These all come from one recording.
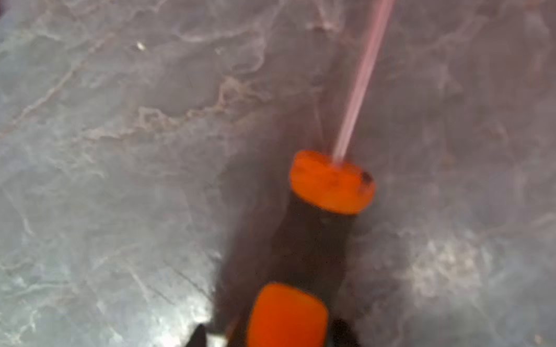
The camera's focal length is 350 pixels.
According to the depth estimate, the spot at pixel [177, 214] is 10 centimetres from the camera.
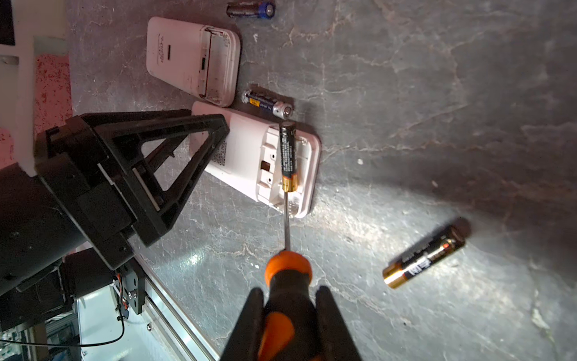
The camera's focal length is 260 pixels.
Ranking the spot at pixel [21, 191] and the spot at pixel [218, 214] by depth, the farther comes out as the spot at pixel [218, 214].
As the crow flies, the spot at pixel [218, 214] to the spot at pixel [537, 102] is 23 centimetres.
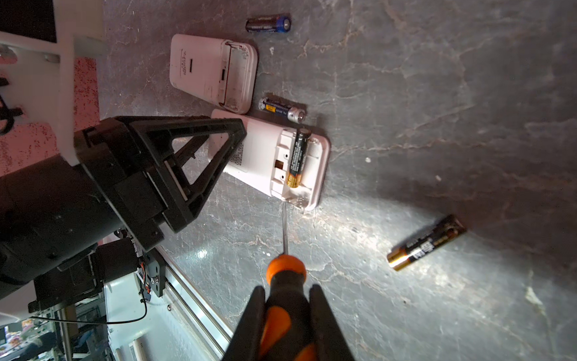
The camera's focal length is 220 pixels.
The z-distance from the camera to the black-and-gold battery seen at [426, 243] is 12 centimetres.
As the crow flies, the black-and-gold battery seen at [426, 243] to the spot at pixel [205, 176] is 15 centimetres.
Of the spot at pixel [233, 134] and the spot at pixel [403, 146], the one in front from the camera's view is the spot at pixel [403, 146].
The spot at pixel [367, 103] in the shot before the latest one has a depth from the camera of 14 centimetres.
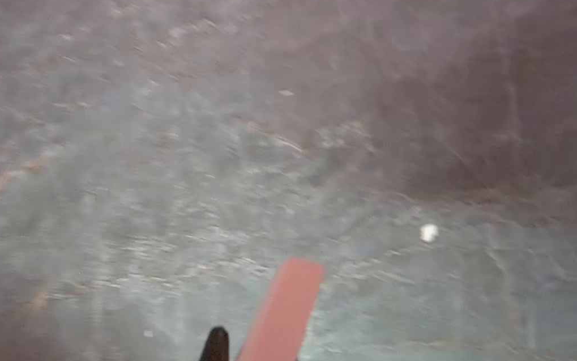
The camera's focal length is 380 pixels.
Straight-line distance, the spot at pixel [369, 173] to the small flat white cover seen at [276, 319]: 12 centimetres.
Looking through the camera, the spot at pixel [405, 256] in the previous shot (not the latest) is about 13 centimetres away.
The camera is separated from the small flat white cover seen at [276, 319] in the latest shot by 9 centimetres.
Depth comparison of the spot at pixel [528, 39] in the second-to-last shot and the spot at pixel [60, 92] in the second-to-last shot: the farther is the spot at pixel [60, 92] in the second-to-last shot.
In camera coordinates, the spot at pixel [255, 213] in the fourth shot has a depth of 22 centimetres.
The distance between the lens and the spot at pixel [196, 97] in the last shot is 24 centimetres.
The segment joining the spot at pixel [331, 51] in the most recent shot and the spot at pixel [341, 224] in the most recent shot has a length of 9 centimetres.
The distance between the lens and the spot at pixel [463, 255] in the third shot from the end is 13 centimetres.
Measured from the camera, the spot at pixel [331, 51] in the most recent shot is 21 centimetres away.
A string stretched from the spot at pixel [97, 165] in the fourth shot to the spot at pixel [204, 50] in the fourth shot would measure 11 centimetres.
